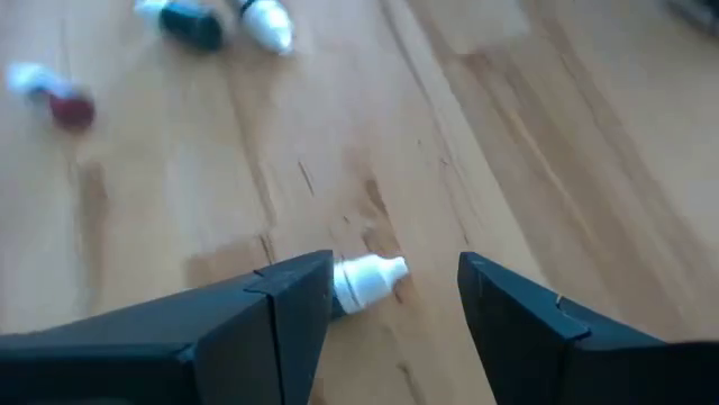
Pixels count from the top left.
Of the white-capped food coloring bottle @ column 365, row 279 and the spot at column 361, row 73, the one in front from the camera's view is the white-capped food coloring bottle @ column 365, row 279.
Between the spot at column 209, row 135 and the spot at column 504, row 285, the one more in the foreground is the spot at column 504, row 285.
The depth at the spot at column 345, row 302 is 13.0cm.
distance from the white-capped food coloring bottle @ column 365, row 279 to the spot at column 667, row 201 is roughly 11.4cm
The camera sees the spot at column 444, row 334 at a depth of 13.2cm.
By my estimate, the spot at column 667, row 201 is 13.2cm from the camera.
